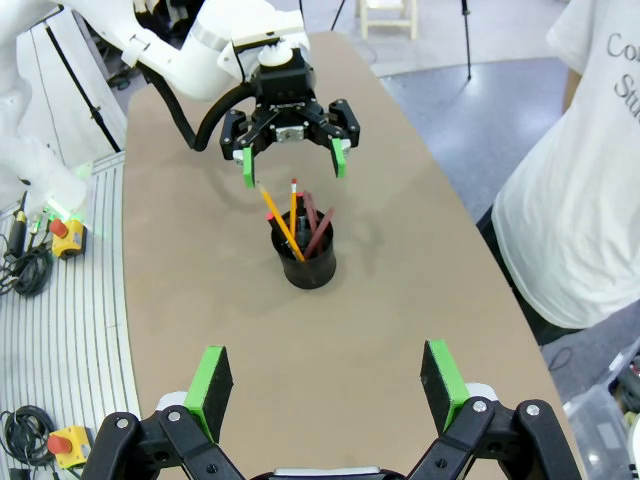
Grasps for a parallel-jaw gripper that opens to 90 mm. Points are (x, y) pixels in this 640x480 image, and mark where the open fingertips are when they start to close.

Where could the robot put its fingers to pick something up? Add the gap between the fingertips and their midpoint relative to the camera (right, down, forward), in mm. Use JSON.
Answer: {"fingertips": [[281, 273], [339, 258]], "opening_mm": 83, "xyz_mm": [-14, 25, 498]}

